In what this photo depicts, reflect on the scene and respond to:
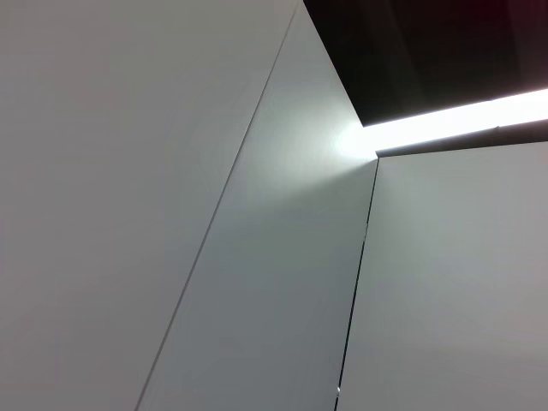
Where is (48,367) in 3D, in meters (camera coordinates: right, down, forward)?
(-0.168, 0.122, 0.402)

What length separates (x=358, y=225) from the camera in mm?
1029

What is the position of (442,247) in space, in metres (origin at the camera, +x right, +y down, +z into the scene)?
(0.313, 0.071, 0.945)

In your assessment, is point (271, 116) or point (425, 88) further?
point (425, 88)

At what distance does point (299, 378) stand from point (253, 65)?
1.452ft

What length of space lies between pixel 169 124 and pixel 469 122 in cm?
213.9

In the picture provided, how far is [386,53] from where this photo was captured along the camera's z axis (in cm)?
243.0

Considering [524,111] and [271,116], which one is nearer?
[271,116]

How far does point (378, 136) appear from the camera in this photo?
2914 mm

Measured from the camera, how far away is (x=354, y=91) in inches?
109.86

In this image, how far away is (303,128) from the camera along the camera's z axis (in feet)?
2.752

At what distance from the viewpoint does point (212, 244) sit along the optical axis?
591 millimetres

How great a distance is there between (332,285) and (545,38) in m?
1.638

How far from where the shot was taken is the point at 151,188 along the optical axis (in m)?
0.515

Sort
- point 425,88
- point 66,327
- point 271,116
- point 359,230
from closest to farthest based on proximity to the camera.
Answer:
point 66,327 → point 271,116 → point 359,230 → point 425,88

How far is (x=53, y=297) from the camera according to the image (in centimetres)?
41.1

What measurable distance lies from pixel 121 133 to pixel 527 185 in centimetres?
75.5

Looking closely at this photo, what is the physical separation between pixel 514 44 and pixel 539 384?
5.641ft

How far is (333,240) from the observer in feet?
2.978

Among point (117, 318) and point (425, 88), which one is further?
point (425, 88)

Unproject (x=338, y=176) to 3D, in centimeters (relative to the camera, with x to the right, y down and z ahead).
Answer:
(12.9, -5.7, 95.9)

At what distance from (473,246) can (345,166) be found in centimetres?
26.9

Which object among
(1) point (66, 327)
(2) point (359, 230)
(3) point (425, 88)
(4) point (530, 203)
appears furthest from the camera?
(3) point (425, 88)
